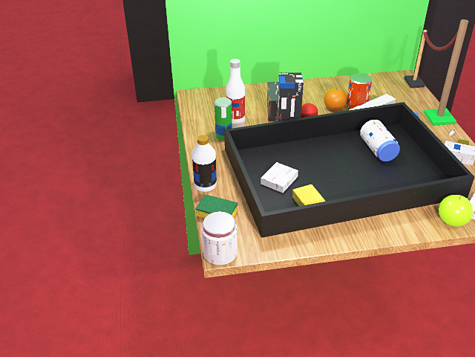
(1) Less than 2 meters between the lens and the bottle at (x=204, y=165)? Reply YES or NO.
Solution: YES
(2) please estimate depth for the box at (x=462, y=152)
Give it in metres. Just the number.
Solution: 1.65
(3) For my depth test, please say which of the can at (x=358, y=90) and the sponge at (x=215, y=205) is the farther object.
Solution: can
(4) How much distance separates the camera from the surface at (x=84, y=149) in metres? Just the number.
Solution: 3.22
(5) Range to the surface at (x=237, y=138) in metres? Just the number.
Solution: 1.71
